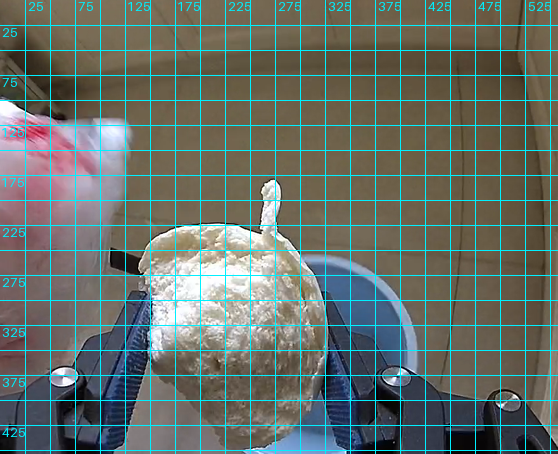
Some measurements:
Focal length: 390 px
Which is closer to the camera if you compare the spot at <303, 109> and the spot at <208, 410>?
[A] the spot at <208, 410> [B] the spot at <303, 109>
A
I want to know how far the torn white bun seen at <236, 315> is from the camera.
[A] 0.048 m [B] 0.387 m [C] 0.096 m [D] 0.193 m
C
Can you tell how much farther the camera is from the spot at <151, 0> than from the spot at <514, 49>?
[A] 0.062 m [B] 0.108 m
B
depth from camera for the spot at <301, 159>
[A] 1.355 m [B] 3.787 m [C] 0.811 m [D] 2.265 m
C
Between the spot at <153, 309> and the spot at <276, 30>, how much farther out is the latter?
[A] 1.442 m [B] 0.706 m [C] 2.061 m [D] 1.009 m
B
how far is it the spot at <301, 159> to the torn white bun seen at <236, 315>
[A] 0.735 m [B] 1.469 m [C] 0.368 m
A
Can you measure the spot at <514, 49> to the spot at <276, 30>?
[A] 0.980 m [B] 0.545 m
B
